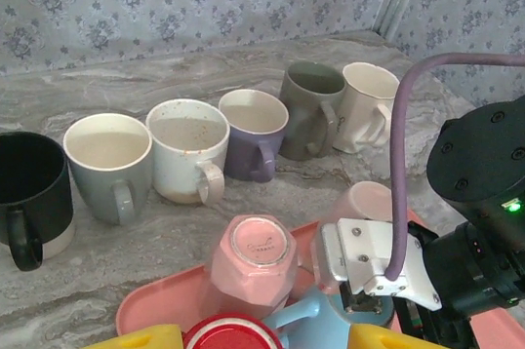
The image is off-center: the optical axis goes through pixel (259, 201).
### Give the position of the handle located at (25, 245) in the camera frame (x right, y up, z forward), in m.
(-0.186, -0.035, 0.302)

